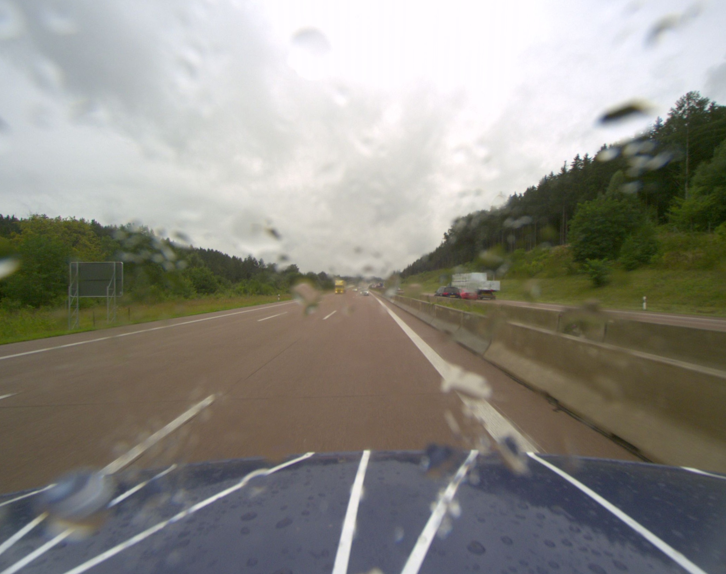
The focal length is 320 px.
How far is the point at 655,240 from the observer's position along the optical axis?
36.7 metres

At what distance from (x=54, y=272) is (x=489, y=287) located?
47563mm

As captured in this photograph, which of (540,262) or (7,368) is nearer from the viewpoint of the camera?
(7,368)

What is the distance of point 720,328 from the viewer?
12.6 meters

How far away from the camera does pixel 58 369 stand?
7.63 meters

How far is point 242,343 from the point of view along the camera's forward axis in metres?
10.4

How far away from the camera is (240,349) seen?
9335mm

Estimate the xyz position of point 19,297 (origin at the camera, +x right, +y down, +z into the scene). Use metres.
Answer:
(-34.99, 1.14, 33.11)

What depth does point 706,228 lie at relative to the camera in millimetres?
39911

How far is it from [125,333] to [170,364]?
853 centimetres

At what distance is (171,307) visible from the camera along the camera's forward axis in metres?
31.8

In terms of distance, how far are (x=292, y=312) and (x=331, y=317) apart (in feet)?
20.9

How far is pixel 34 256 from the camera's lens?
33423 millimetres

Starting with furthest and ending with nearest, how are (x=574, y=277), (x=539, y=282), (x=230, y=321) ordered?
(x=539, y=282) → (x=574, y=277) → (x=230, y=321)

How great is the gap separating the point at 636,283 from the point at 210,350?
41412 mm

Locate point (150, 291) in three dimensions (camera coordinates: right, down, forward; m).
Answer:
(-25.78, 0.66, 39.19)

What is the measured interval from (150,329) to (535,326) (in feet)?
54.4

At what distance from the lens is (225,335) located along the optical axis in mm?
12266

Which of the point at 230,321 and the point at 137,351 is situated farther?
the point at 230,321

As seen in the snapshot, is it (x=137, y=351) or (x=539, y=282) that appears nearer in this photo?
(x=137, y=351)

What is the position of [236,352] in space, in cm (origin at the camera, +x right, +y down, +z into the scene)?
(-348, 182, 882)

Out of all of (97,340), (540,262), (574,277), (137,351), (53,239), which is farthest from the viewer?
(540,262)

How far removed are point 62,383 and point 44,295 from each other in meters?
38.5
